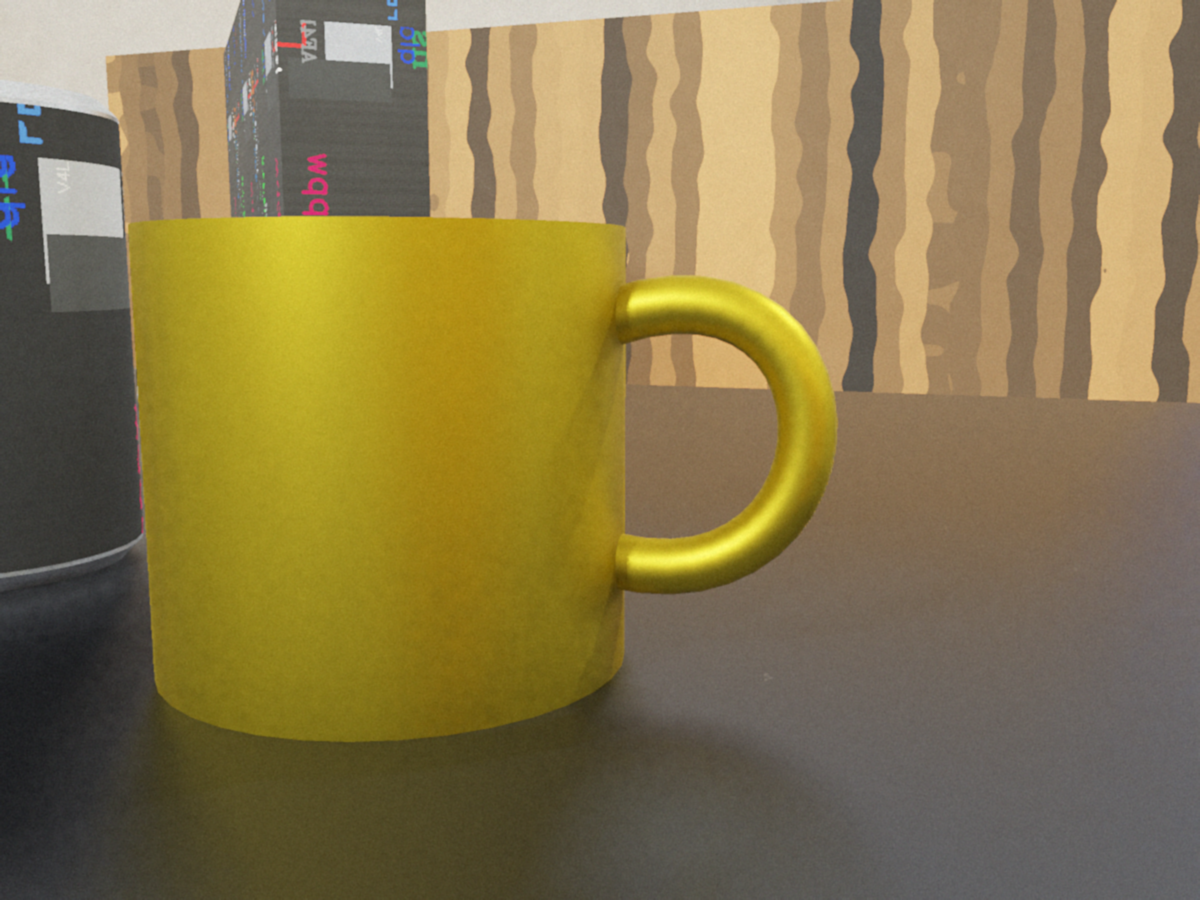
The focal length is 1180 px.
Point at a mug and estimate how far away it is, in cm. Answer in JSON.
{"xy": [420, 465], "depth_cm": 17.2}
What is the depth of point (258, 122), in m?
0.492
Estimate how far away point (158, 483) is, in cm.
18.6
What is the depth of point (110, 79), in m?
1.239
